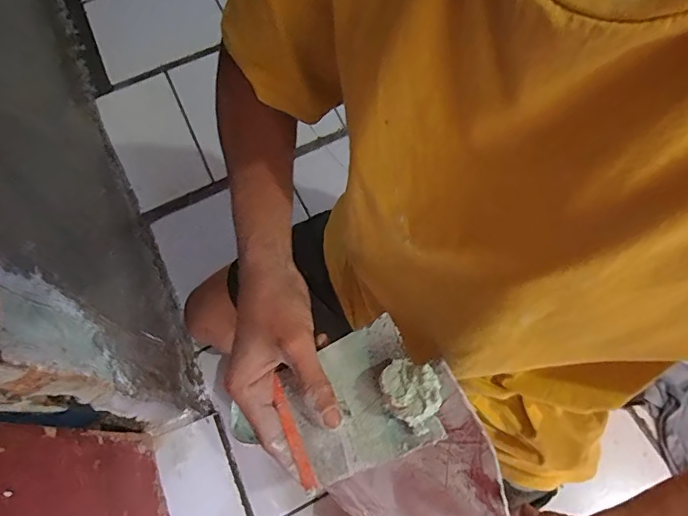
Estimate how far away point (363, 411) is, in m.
0.283
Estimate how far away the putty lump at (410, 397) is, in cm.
25.9
